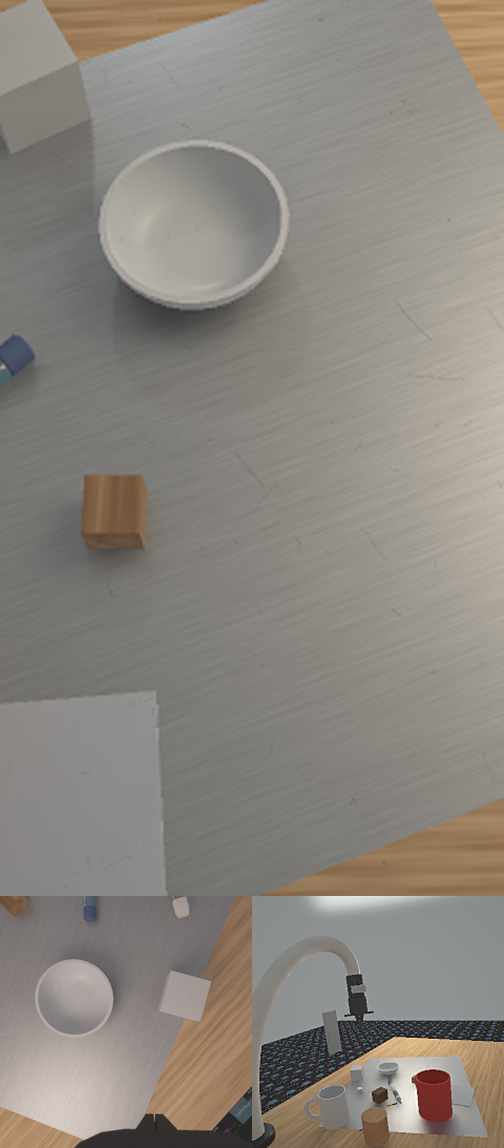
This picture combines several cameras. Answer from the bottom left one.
1. Does the gap between the lens and the cube at (x=184, y=995) exceed 10 centimetres? Return a boolean.
True
2. Is the bowl at (x=74, y=998) less than 40 centimetres away from where the picture was taken? Return a boolean.
True
3. Depth of the plug at (x=180, y=906) from the viewer? Roughly is fine.
28 centimetres.
